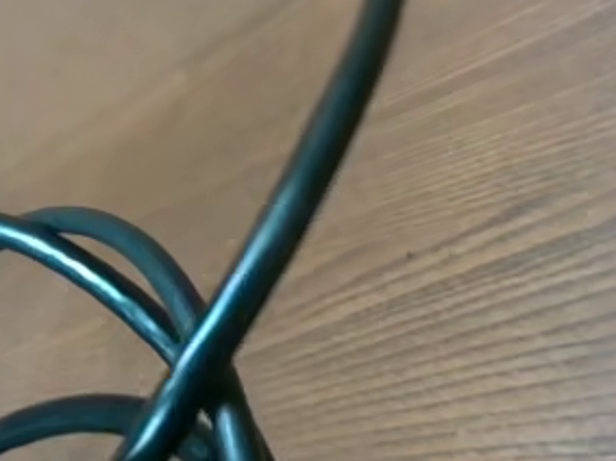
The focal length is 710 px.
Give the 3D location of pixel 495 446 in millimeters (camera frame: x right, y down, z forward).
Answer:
(77, 90, 290)

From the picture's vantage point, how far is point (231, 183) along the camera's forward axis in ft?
1.707

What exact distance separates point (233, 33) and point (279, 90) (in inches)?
5.06

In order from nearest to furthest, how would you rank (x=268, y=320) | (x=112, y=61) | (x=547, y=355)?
(x=547, y=355)
(x=268, y=320)
(x=112, y=61)

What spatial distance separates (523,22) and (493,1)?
0.033m

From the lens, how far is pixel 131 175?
65.0 cm

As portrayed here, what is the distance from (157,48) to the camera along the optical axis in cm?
66.5

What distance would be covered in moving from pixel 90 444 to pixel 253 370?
0.170 meters

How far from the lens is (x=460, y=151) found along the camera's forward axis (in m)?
0.376

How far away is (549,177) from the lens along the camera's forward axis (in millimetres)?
330

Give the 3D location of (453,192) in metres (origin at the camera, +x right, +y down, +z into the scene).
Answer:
(0.075, -0.020, 0.367)

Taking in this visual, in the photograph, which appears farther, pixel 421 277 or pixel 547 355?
pixel 421 277

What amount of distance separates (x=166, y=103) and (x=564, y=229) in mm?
444

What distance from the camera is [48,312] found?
2.133 ft

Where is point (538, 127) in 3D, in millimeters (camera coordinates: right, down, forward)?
(113, -50, 347)

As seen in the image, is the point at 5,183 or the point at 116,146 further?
the point at 5,183

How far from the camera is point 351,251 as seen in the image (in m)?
0.401

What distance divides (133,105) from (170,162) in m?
0.144

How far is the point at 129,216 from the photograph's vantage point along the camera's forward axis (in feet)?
2.027

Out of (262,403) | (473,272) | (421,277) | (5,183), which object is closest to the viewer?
(473,272)

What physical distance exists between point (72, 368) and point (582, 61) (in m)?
0.439

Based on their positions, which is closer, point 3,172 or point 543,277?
point 543,277

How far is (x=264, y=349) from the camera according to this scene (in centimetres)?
41.6
